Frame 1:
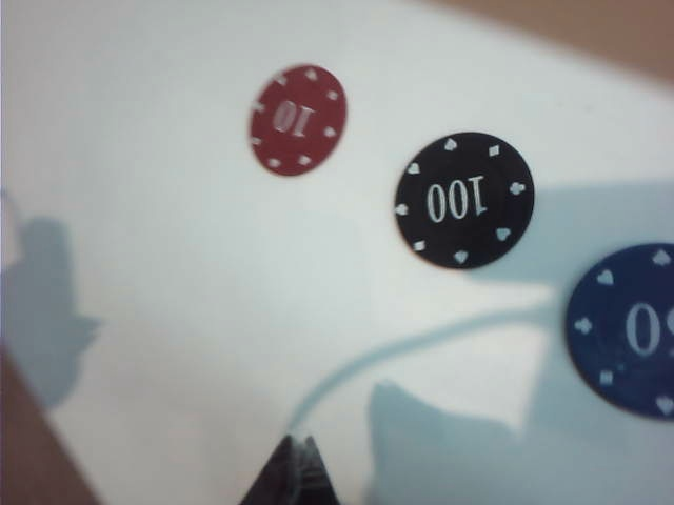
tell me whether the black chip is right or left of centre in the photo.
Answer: right
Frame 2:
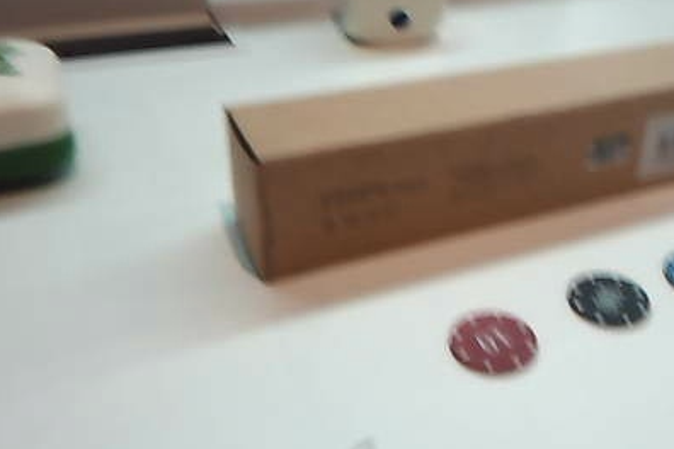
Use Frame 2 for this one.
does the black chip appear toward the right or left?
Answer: right
